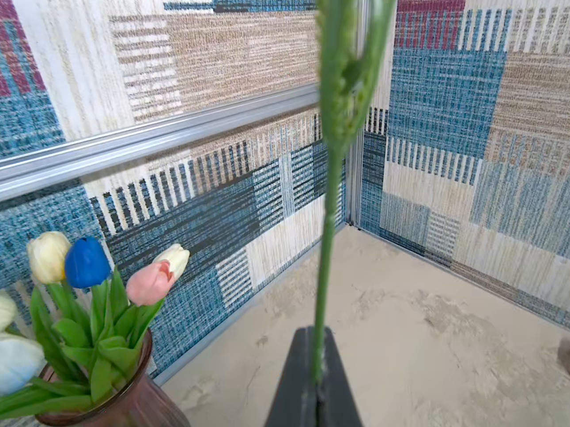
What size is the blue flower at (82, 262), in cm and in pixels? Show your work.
Physical size ≈ 4.1 cm
Edge pixels: (73, 243), (94, 285)
Apparent size = √((94 − 73)² + (285 − 243)²) = 47 px
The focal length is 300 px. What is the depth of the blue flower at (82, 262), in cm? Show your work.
Distance = focal length × physical size / apparent size = 300 × 4.1 / 47 = 26.2 cm
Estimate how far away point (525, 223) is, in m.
0.59
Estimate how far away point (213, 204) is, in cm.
52.5
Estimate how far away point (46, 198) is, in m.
0.34
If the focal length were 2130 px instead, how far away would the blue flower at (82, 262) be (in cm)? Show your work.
Distance = focal length × physical size / apparent size = 2130 × 4.1 / 47 = 185.8 cm
